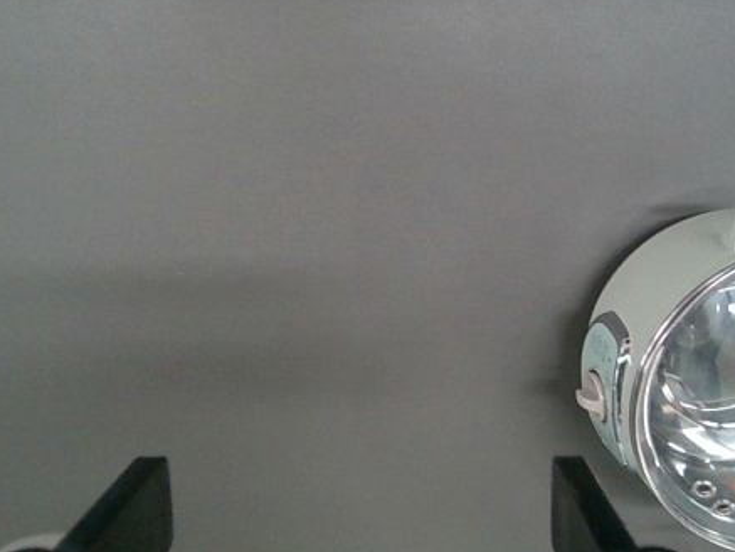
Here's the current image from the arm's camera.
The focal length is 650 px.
pixel (552, 96) depth estimate: 20.7 in
range pixel (414, 0) to pixel (648, 34): 7.5 in
distance from pixel (458, 172) to pixel (569, 431): 10.5 in
lens-to-pixel (414, 0) distance: 20.1 in
pixel (648, 34) depth (from camera): 20.1 in
Distance (pixel (552, 96), pixel (98, 159)): 15.2 in
pixel (98, 159) camera range: 22.0 in
pixel (458, 172) distance from viewpoint: 21.6 in
